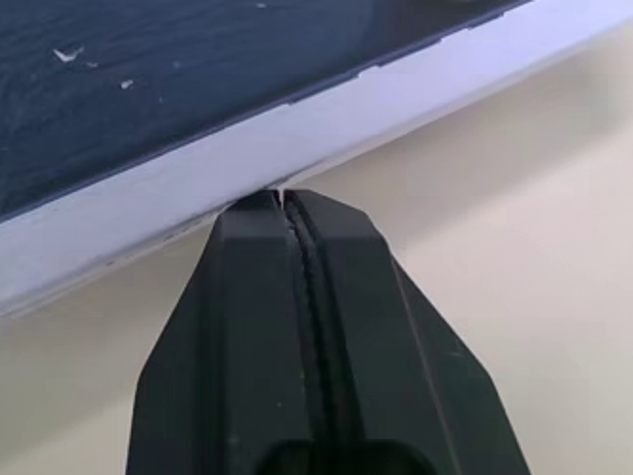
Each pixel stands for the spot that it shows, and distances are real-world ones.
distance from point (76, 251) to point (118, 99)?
0.019 m
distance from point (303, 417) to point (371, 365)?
0.008 m
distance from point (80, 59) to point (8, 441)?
0.063 m
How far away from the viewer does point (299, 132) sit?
0.096 m
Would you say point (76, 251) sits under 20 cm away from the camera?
yes
